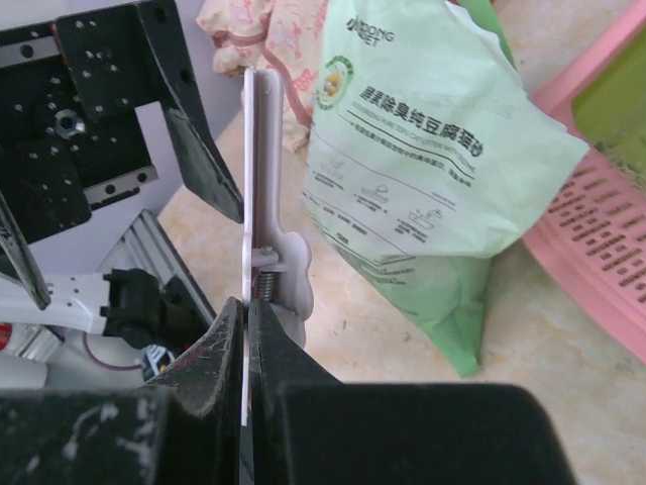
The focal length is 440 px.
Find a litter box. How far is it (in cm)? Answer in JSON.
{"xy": [609, 241], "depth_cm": 28.7}
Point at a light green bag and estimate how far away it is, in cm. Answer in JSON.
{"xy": [442, 161], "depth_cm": 32.8}
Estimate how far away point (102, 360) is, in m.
0.75
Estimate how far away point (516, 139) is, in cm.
26.6
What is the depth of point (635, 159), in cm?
37.4
